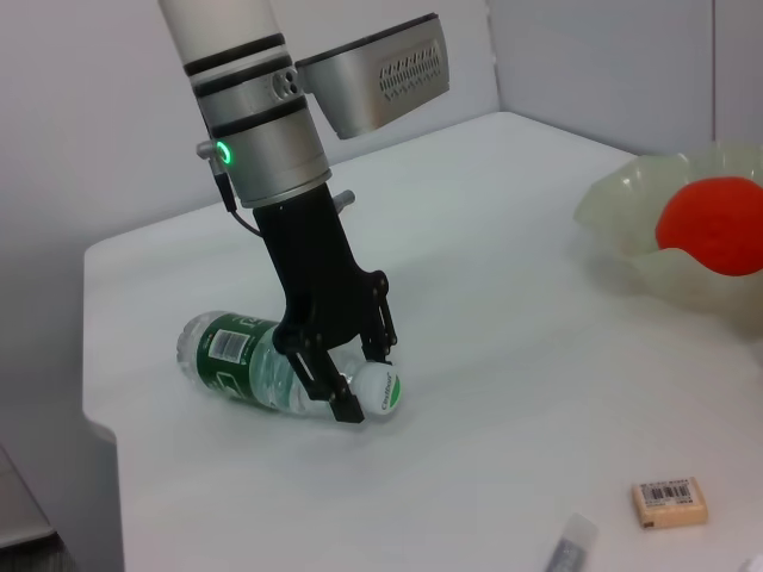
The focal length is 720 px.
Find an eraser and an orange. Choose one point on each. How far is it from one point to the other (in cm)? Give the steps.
Eraser: at (670, 501), depth ≈ 36.4 cm
Orange: at (714, 227), depth ≈ 52.5 cm
Difference across the image ≈ 17.7 cm
Depth difference = 52.5 − 36.4 = 16.1 cm
Total distance = √(difference across the image² + depth difference²) = √(17.7² + 16.1²) = 23.9 cm
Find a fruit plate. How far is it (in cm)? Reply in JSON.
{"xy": [615, 209], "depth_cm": 61.1}
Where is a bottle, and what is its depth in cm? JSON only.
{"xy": [243, 358], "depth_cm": 49.6}
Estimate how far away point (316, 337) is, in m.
0.417
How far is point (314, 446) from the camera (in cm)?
47.6
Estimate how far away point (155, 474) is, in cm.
48.6
